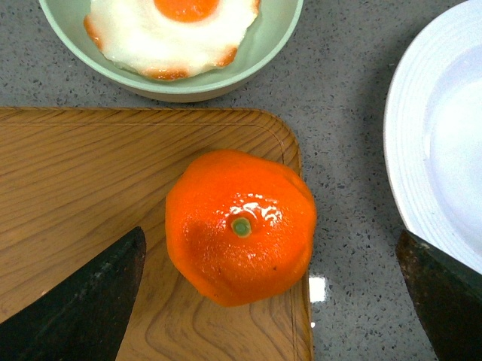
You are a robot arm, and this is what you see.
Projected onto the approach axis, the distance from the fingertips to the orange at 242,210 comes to 2.3 cm.
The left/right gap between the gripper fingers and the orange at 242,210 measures 1.0 cm to the left.
